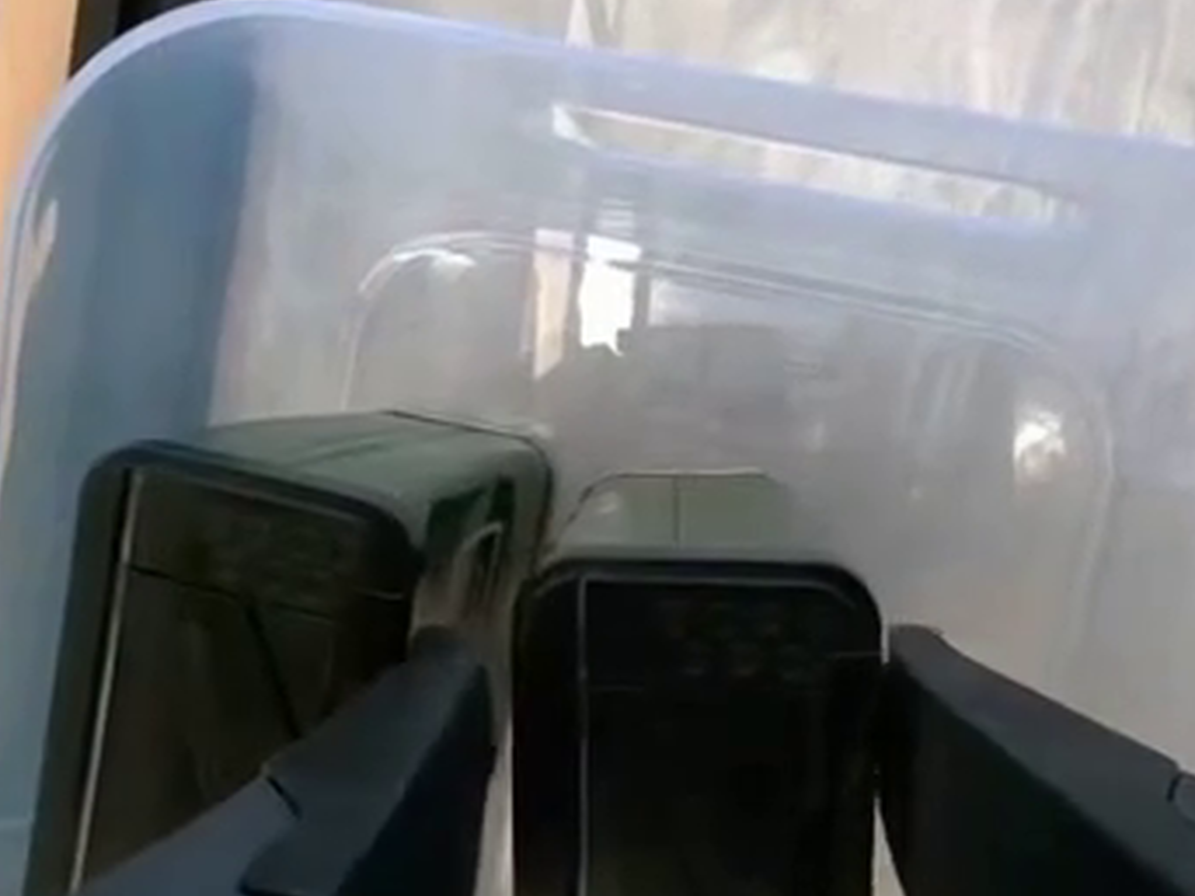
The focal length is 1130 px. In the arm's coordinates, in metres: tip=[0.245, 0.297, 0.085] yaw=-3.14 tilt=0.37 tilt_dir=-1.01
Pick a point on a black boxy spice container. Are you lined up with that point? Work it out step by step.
Black boxy spice container: at (691, 796)
Going straight down, the gripper lands at: (674, 691)
Gap right in the picture ≈ 0.003 m
Gap up in the picture ≈ -0.005 m
Picture right, in the arm's axes = (cos(yaw), sin(yaw)) = (cos(-3.14), sin(-3.14)) = (-1.000, -0.002)
Picture up, in the arm's axes = (-sin(yaw), cos(yaw)) = (0.002, -1.000)
Move = gap right * picture right + gap up * picture up = 0.003 * (-1.000, -0.002) + (-0.005) * (0.002, -1.000) = (-0.003, 0.005) m
New position = tip + move = (0.245, 0.297) + (-0.003, 0.005) = (0.242, 0.302) m
Distance to move = sqrt((-0.003)^2 + 0.005^2) = 0.006 m
Lined up (within 0.02 m)? 0.006 < 0.02, so yes
